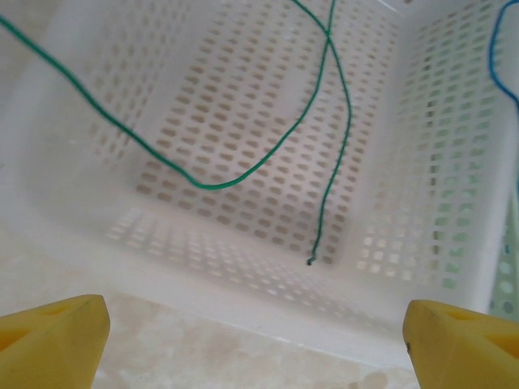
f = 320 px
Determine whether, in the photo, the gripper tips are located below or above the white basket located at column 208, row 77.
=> Below
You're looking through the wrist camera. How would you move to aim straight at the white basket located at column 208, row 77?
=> 4.0 cm to the left / 4.6 cm up
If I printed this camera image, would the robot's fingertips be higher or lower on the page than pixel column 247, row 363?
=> Higher
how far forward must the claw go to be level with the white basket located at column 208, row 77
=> Approx. 20.4 cm
